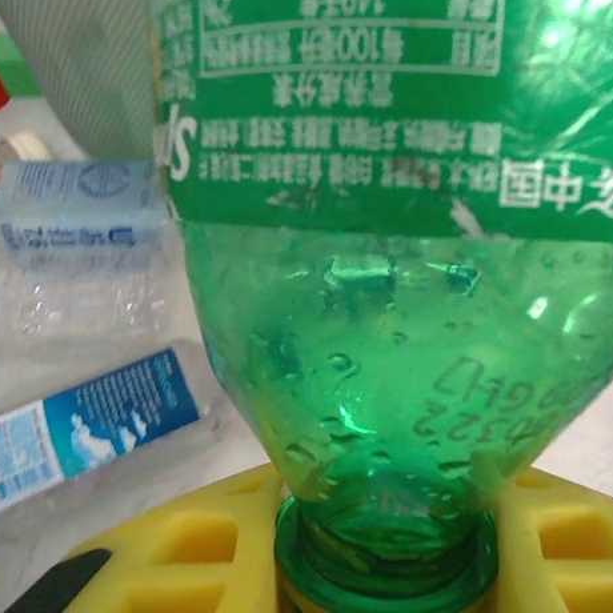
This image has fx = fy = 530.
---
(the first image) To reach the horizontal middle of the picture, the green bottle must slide left.
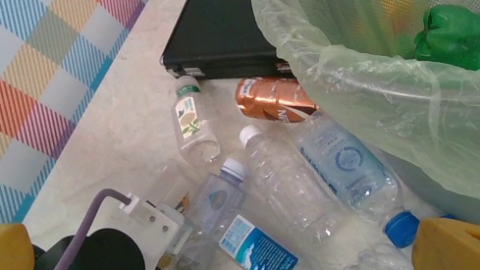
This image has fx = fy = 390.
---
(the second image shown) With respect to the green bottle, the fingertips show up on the left side of the frame.
